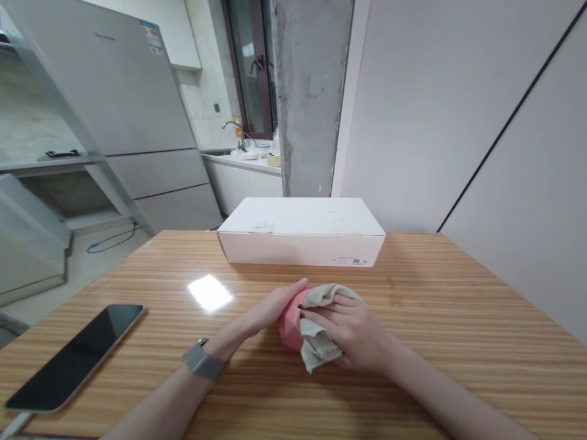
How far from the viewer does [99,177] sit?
5.102 ft

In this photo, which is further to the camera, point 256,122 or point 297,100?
point 256,122

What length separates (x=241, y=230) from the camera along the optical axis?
402 mm

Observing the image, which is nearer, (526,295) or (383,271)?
(383,271)

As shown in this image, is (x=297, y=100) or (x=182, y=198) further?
(x=182, y=198)

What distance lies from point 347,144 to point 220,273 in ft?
2.084

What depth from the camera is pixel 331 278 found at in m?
0.424

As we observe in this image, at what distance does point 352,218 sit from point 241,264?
0.307m

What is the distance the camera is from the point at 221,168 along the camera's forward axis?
4.844ft

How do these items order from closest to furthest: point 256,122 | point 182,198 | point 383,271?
point 383,271 → point 182,198 → point 256,122

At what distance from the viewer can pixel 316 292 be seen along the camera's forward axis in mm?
258

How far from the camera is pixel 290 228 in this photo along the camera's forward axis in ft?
1.338

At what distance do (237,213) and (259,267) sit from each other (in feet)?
0.604

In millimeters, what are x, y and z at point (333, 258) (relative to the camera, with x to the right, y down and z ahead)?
(91, 116, 431)

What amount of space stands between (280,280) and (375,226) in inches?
10.21

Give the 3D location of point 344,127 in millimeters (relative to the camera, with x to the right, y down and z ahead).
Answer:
(165, -397, 610)

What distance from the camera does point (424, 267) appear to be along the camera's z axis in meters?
0.449

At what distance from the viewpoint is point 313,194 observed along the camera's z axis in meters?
0.779

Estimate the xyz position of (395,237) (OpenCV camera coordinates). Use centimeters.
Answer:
(29.8, 6.7, 55.5)

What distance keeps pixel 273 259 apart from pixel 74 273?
2.043 m

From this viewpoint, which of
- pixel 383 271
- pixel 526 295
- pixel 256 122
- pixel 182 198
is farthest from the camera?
pixel 256 122

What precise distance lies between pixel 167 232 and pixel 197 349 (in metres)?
0.513

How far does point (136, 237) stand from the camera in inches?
72.28
